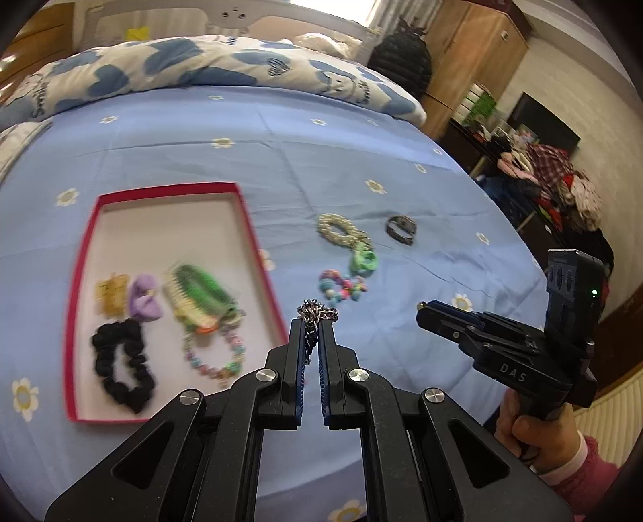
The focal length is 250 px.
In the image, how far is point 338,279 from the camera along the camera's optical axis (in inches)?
12.00

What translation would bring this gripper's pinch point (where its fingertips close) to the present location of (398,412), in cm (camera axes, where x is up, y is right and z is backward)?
(-0.8, 2.6, 7.1)

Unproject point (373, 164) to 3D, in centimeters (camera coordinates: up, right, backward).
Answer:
(24.9, 15.7, -57.2)

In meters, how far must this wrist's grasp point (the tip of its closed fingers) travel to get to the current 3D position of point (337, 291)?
0.166

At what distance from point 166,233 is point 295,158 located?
30.1cm

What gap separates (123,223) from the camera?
257 millimetres

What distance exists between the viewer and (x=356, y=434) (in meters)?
0.188

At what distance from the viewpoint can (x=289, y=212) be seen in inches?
14.25

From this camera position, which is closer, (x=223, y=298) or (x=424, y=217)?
(x=223, y=298)

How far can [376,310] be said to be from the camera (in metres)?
0.295

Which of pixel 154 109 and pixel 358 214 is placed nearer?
pixel 358 214

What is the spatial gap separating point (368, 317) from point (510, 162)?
6.150 feet

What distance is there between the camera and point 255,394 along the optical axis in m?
0.068

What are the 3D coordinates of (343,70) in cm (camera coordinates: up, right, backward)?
(85.2, 14.7, -83.7)

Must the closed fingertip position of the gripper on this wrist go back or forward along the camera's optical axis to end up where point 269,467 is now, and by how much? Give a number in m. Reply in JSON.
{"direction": "forward", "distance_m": 0.020}

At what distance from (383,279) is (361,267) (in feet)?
0.136

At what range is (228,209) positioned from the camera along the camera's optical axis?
32.9 centimetres

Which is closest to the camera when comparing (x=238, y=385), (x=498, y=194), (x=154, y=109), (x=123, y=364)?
(x=238, y=385)

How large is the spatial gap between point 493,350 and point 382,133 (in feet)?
2.832

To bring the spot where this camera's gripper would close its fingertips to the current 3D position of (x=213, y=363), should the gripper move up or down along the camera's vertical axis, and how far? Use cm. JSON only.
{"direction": "down", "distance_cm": 5.4}

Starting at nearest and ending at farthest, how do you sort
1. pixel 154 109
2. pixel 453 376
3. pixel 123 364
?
1. pixel 123 364
2. pixel 453 376
3. pixel 154 109

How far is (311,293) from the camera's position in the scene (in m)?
0.284

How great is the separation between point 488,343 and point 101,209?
45.0cm

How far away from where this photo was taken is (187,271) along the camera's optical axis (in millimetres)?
237

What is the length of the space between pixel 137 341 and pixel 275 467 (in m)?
0.158

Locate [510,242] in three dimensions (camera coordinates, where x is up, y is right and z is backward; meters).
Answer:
(0.069, 0.634, -0.596)
